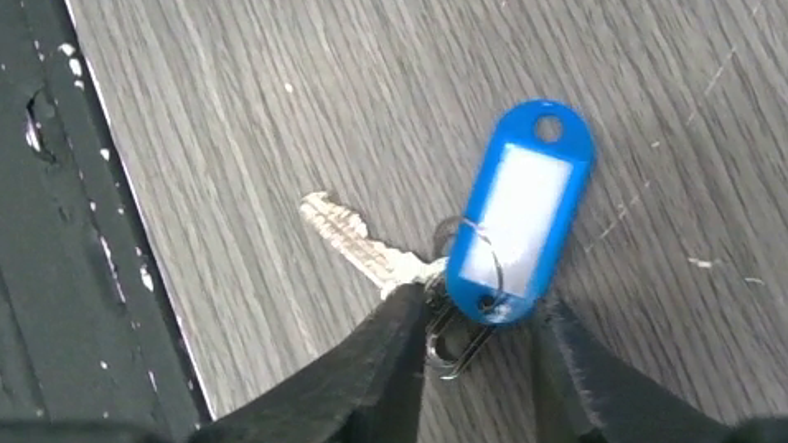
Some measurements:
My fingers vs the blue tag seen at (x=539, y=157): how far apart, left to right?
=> Approximately 0.5 inches right.
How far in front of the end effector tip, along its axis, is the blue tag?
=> Approx. 0.9 inches.
